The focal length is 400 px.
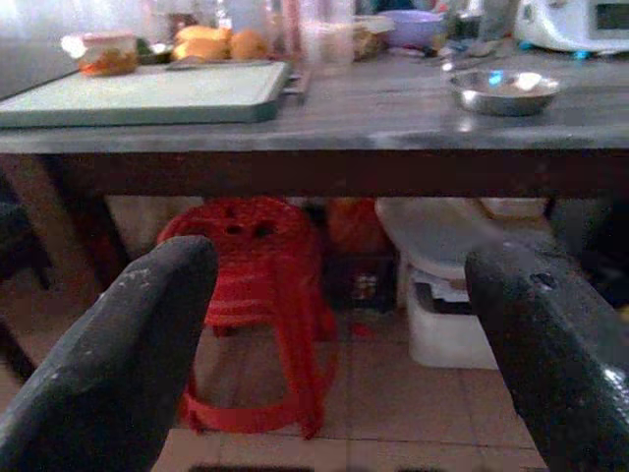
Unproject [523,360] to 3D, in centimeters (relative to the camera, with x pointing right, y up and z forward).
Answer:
(3.8, -2.3, 7.5)

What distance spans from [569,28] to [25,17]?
1.248m

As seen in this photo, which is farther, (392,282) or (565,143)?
(392,282)

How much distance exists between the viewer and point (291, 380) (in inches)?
30.00

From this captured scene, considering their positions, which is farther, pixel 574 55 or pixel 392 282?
pixel 392 282

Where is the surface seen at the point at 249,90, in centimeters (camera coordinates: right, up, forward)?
(-9.3, 19.1, 53.2)

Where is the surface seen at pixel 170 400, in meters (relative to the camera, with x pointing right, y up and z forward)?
(-0.027, -0.030, 0.073)

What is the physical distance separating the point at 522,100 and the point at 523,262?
0.444 metres

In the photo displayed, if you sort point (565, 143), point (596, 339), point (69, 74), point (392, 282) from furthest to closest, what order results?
point (392, 282)
point (69, 74)
point (565, 143)
point (596, 339)

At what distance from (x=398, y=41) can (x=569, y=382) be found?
879mm

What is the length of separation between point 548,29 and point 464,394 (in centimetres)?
78.6

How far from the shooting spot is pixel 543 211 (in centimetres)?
102.8

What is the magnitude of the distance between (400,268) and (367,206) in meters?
0.184

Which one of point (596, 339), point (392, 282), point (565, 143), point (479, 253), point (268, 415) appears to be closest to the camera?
point (596, 339)

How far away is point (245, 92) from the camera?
1.713 feet

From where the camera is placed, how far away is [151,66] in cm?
70.1

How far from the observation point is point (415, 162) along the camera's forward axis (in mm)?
447

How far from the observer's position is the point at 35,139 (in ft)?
1.545

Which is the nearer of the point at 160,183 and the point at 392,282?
the point at 160,183

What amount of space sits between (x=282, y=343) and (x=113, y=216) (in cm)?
35.3

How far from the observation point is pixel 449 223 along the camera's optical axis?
1030 millimetres

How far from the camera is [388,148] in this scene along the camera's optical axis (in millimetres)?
438

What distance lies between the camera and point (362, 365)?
102.3cm
